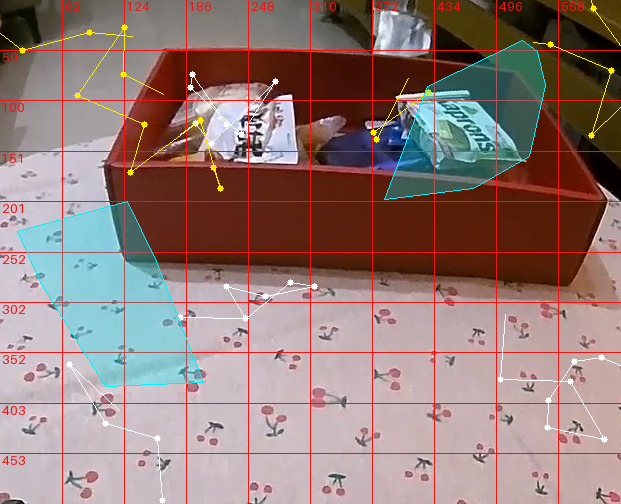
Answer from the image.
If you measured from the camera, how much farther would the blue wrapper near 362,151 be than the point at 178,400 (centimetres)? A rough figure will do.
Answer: In this image, the blue wrapper near 362,151 is behind the point at 178,400 by roughly 14 centimeters.
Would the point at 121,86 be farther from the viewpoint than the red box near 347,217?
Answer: Yes
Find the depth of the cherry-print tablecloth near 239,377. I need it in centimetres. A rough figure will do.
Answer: The cherry-print tablecloth near 239,377 is at a depth of 30 centimeters.
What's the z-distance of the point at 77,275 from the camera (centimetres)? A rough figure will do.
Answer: Looking through the camera, the point at 77,275 is about 35 centimeters away.
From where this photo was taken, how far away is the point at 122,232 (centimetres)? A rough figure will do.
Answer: The photo places the point at 122,232 at a depth of 34 centimeters.
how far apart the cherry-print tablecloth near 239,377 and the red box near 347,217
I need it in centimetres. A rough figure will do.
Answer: From the cherry-print tablecloth near 239,377 to the red box near 347,217 it is 11 centimeters.
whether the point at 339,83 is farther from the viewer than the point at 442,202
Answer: Yes
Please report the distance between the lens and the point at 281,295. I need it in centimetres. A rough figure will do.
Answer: The range from the camera to the point at 281,295 is 34 centimeters.
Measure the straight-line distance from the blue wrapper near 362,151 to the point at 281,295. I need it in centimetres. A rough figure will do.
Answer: The segment joining the blue wrapper near 362,151 and the point at 281,295 has a length of 14 centimeters.
